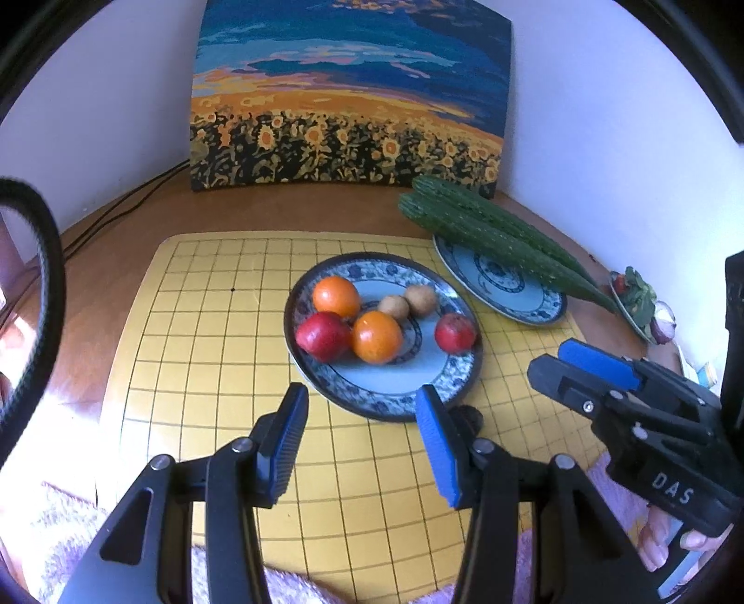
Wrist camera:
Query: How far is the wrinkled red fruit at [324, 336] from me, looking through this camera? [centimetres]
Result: 16.4 centimetres
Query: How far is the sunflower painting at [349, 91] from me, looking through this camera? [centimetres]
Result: 28.8 centimetres
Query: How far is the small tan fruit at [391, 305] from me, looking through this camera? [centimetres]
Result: 19.9 centimetres
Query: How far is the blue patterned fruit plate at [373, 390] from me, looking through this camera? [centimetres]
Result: 17.7 centimetres
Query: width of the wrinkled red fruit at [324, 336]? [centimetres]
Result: 3.0 centimetres
